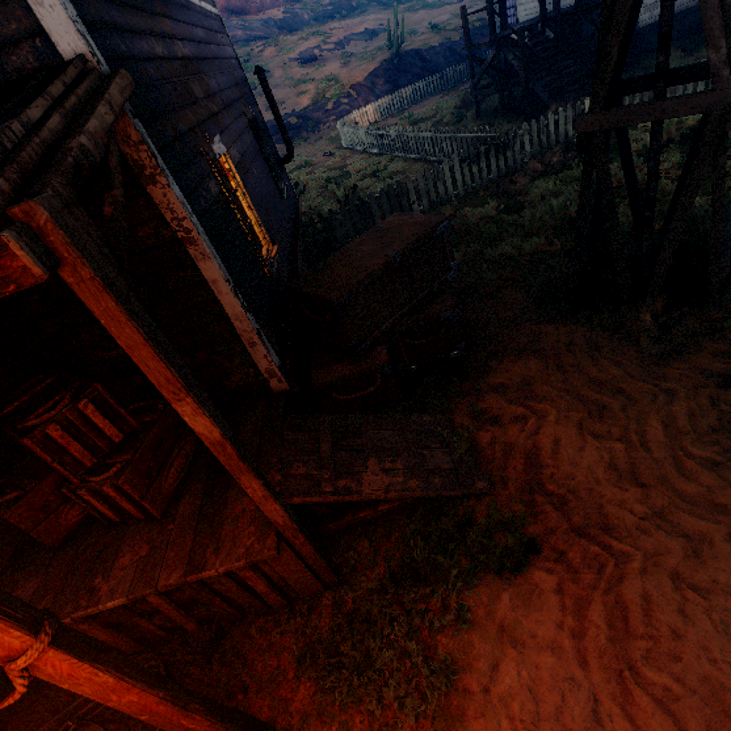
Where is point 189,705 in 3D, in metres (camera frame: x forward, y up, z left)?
(2.56, -2.00, 1.03)

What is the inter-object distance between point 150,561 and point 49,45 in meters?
3.89

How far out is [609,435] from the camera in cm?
404

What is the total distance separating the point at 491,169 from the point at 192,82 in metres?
7.57

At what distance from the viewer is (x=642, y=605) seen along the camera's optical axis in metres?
3.09

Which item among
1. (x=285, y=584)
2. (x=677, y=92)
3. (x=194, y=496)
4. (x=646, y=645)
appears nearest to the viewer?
(x=646, y=645)

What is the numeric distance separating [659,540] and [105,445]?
4.77m

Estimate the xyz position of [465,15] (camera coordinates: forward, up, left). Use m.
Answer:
(13.90, 11.94, -3.43)

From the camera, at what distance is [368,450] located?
4.21 meters

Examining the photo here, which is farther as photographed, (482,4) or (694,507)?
(482,4)

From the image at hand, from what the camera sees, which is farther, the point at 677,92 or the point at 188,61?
the point at 677,92

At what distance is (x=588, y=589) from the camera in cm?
326

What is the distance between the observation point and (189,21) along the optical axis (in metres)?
6.09

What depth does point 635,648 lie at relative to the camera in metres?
2.93

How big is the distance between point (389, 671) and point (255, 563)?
136cm

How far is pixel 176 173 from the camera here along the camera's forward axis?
379 centimetres

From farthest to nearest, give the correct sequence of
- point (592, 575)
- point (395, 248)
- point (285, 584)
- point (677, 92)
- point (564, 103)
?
1. point (564, 103)
2. point (677, 92)
3. point (395, 248)
4. point (285, 584)
5. point (592, 575)

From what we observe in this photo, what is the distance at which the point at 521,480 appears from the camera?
155 inches

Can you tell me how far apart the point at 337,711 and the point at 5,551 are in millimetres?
3544

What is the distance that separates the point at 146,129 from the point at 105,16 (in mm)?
927

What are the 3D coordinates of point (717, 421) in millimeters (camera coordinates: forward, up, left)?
(3926, -542, -3411)

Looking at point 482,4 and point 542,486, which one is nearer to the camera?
point 542,486

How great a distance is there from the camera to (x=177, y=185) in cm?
372
